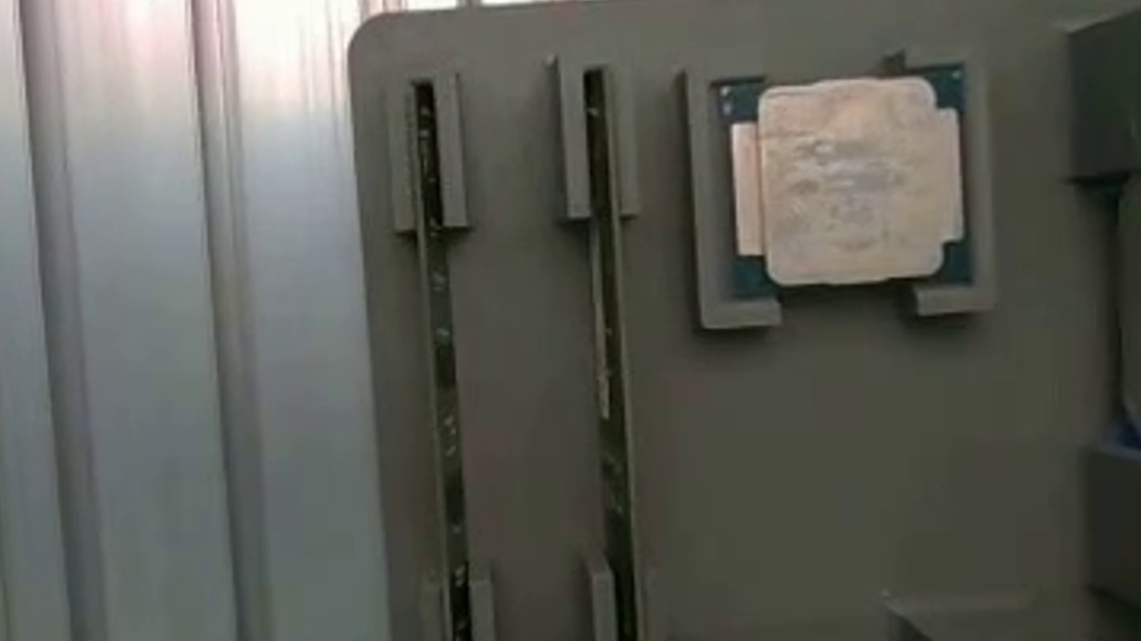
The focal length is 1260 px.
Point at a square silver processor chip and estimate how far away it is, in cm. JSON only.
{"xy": [862, 176], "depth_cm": 26.9}
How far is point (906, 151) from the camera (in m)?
0.268
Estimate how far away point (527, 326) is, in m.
0.284
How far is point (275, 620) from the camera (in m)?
0.294
